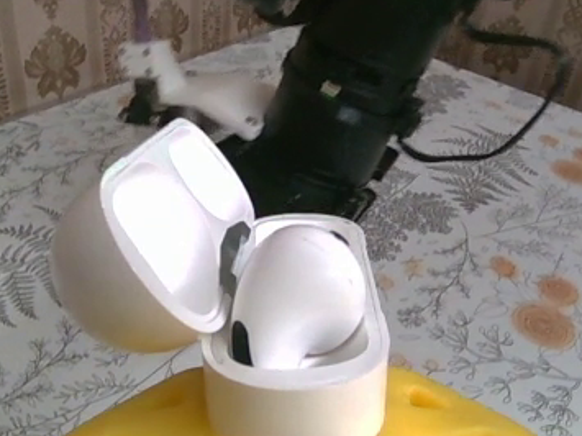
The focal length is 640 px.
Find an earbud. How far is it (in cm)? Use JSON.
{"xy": [299, 305], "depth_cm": 6.9}
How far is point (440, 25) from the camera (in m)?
0.250
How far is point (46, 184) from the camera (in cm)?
48.9
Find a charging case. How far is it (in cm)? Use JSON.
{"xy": [146, 258], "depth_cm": 6.4}
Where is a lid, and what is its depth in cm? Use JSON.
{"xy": [174, 199], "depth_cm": 7.7}
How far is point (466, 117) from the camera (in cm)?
65.0
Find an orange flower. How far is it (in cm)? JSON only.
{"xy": [546, 327], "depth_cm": 40.9}
